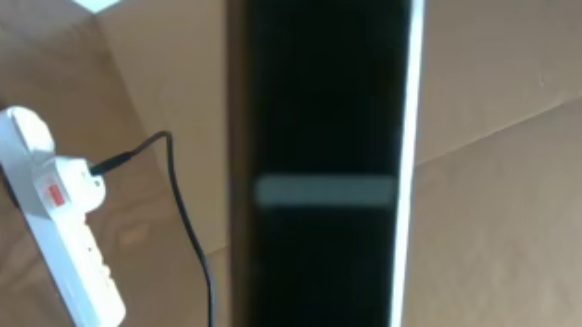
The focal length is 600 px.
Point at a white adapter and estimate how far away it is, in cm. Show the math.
Location: (58, 191)
Opposite edges: (20, 107), (121, 321)
Span in pixels = √((121 − 20)² + (321 − 107)²) = 237 px
True span ≈ 20.4 cm
Distance from the camera = focal length × true span ÷ span in pixels = 600 × 20.4 ÷ 237 = 51.6 cm
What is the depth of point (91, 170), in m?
0.52
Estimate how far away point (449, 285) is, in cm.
90.0
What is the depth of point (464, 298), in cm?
89.9
